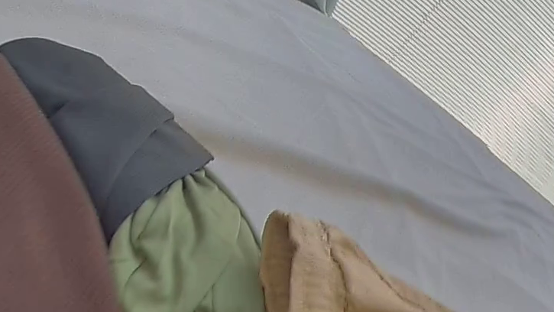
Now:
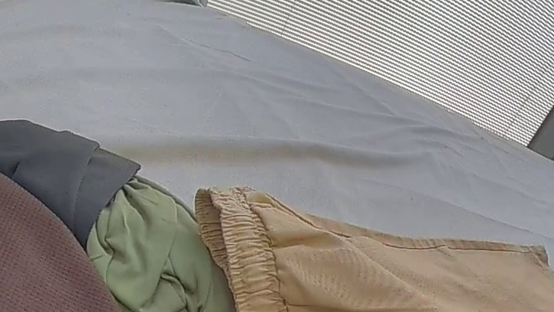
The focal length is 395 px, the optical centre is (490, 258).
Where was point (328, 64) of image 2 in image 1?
[428, 114]
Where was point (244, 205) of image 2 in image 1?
[324, 247]
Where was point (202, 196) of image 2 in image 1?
[277, 220]
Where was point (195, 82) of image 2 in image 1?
[298, 88]
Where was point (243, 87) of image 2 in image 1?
[344, 110]
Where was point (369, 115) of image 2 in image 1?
[458, 176]
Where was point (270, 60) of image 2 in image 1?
[375, 91]
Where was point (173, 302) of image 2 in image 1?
out of view
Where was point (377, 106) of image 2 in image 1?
[467, 170]
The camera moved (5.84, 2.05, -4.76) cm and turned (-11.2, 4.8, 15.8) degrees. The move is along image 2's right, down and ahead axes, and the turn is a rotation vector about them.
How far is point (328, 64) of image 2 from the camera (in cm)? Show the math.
In image 1: (428, 114)
Lens distortion: too large to triangulate
Depth by eye ≈ 88.0 cm
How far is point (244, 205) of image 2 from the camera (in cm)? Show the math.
In image 1: (324, 247)
Lens distortion: too large to triangulate
Depth by eye ≈ 24.7 cm
